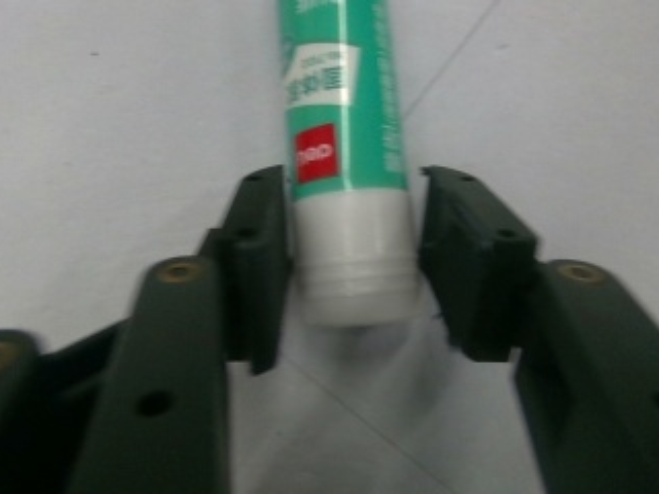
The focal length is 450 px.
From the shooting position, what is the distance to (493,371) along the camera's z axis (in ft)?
0.350

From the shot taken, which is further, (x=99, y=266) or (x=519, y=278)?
(x=99, y=266)

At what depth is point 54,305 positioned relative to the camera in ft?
0.354

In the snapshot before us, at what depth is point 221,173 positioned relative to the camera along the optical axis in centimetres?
11.0

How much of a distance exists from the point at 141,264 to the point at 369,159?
62 mm

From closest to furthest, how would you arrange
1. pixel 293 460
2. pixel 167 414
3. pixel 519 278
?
pixel 167 414, pixel 519 278, pixel 293 460

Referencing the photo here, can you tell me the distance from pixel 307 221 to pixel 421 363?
0.046 meters

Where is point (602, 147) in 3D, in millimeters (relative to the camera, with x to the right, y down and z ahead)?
(67, -25, 110)

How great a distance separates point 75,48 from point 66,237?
0.160ft

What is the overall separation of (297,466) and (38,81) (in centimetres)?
11.5

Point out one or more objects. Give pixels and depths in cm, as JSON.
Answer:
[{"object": "white cap", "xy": [357, 264], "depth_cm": 8.5}, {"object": "tube", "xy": [342, 101], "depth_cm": 8.7}]

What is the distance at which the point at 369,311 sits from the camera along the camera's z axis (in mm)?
85

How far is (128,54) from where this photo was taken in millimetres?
113

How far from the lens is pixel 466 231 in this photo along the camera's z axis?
0.251ft

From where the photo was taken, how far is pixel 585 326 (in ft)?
0.202

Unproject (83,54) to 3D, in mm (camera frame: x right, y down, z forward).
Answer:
(-63, -49, 113)

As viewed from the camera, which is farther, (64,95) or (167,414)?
(64,95)

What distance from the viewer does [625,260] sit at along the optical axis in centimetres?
10.8
